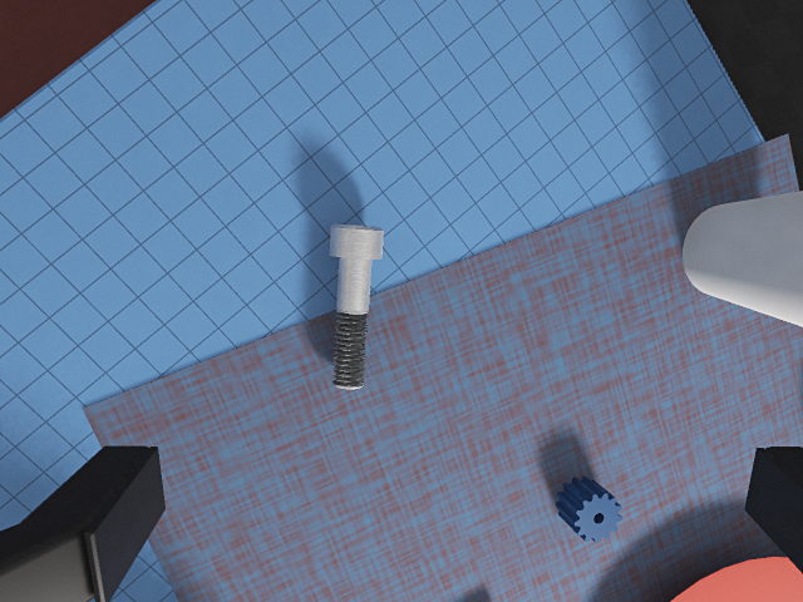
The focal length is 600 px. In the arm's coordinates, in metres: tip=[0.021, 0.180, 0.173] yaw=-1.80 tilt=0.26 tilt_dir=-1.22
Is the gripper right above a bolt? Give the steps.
Bolt: pixel (353, 297)
Where the gripper would land: (327, 301)
Error right in the image: about 0.009 m
Error up in the image: about 0.004 m
Image right, in the arm's axes = (cos(yaw), sin(yaw)) = (cos(-1.80), sin(-1.80)) = (-0.227, -0.974)
Image up, in the arm's axes = (-sin(yaw), cos(yaw)) = (0.974, -0.227)
Move = error right * image right + error up * image up = 0.009 * (-0.227, -0.974) + 0.004 * (0.974, -0.227) = (0.002, -0.010) m
Target = tip + move = (0.021, 0.180) + (0.002, -0.010) = (0.023, 0.170) m
Distance to move = sqrt(0.002^2 + (-0.010)^2) = 0.010 m
Lined up (within 0.02 m)? 0.010 < 0.02, so yes
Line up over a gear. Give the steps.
Gear: pixel (589, 509)
Where the gripper would land: (327, 301)
Error right in the image: about 0.135 m
Error up in the image: about -0.113 m
Image right, in the arm's axes = (cos(yaw), sin(yaw)) = (cos(-1.80), sin(-1.80)) = (-0.227, -0.974)
Image up, in the arm's axes = (-sin(yaw), cos(yaw)) = (0.974, -0.227)
Move = error right * image right + error up * image up = 0.135 * (-0.227, -0.974) + (-0.113) * (0.974, -0.227) = (-0.141, -0.106) m
Target = tip + move = (0.021, 0.180) + (-0.141, -0.106) = (-0.120, 0.074) m
Distance to move = sqrt((-0.141)^2 + (-0.106)^2) = 0.176 m
Lined up to begin with (within 0.02 m)? 0.176 >= 0.02, so no
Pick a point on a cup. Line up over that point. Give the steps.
Cup: pixel (750, 255)
Where the gripper would land: (327, 301)
Error right in the image: about 0.193 m
Error up in the image: about 0.023 m
Image right, in the arm's axes = (cos(yaw), sin(yaw)) = (cos(-1.80), sin(-1.80)) = (-0.227, -0.974)
Image up, in the arm's axes = (-sin(yaw), cos(yaw)) = (0.974, -0.227)
Move = error right * image right + error up * image up = 0.193 * (-0.227, -0.974) + 0.023 * (0.974, -0.227) = (-0.021, -0.193) m
Target = tip + move = (0.021, 0.180) + (-0.021, -0.193) = (0.000, -0.013) m
Distance to move = sqrt((-0.021)^2 + (-0.193)^2) = 0.194 m
Lined up to begin with (within 0.02 m)? 0.194 >= 0.02, so no
